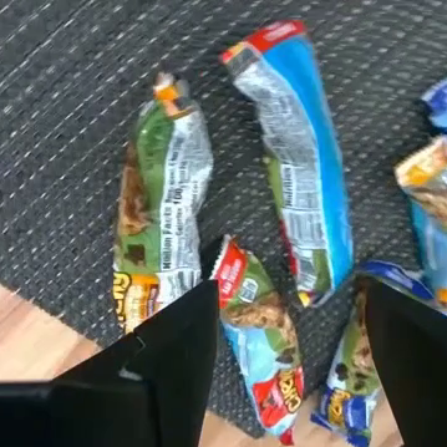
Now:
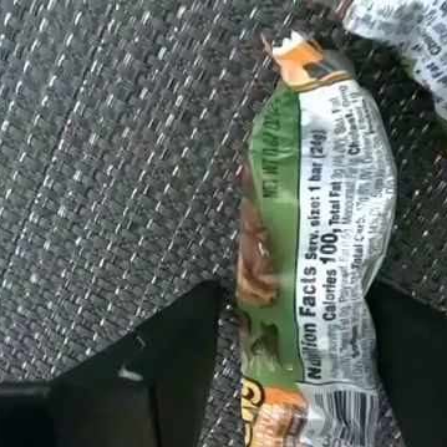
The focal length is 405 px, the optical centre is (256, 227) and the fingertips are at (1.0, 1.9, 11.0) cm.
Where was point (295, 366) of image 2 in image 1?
[155, 264]
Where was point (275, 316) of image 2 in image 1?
[144, 238]
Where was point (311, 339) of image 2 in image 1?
[169, 245]
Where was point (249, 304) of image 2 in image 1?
[125, 233]
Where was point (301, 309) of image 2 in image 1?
[163, 230]
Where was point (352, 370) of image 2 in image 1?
[188, 260]
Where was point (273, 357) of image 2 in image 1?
[139, 262]
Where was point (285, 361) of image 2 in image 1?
[148, 263]
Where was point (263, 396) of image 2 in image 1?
[130, 282]
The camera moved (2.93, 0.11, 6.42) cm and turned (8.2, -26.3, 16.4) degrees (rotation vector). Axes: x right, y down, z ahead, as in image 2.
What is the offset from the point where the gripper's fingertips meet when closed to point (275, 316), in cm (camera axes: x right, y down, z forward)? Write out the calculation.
Match in image 1: (144, 238)
Lens distortion: small
With the camera's turn undone = (144, 238) rotated by (-8.2, 26.3, -16.4) degrees = (347, 301)
Disparity in x = 347 − 275 = 72 px
Pixels from centre = 347 − 256 = 91 px
Depth = (focal length × move right − pixels from centre × move ahead) / disparity = (405 × 2.93 − 91 × 6.42) / 72 = (1186.65 − 584.22) / 72 = 602.43 / 72 = 8.4 cm
Right of the camera = (x − centre x) × depth / focal length = (275 − 256) × 8.4 / 405 = 0.4 cm
Down from the camera = (y − centre y) × depth / focal length = (316 − 227) × 8.4 / 405 = 1.8 cm
From the fingertips = (right, down, depth) − fingertips = (0.4, 1.8, 8.4) − (1.0, 1.9, 11.0) = (-0.6, -0.1, -2.6) cm
Between the fingers? yes
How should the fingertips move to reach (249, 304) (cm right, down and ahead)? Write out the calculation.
Match in image 1: (125, 233)
Lens distortion: small
With the camera's turn undone = (125, 233) rotated by (-8.2, 26.3, -16.4) degrees = (328, 300)
Disparity in x = 328 − 249 = 79 px
Pixels from centre = 328 − 256 = 72 px
Depth = (focal length × move right − pixels from centre × move ahead) / disparity = (405 × 2.93 − 72 × 6.42) / 79 = (1186.65 − 462.24) / 79 = 724.41 / 79 = 9.2 cm
Right of the camera = (x − centre x) × depth / focal length = (249 − 256) × 9.2 / 405 = -0.2 cm
Down from the camera = (y − centre y) × depth / focal length = (304 − 227) × 9.2 / 405 = 1.7 cm
From the fingertips = (right, down, depth) − fingertips = (-0.2, 1.7, 9.2) − (1.0, 1.9, 11.0) = (-1.2, -0.2, -1.8) cm
Between the fingers? yes
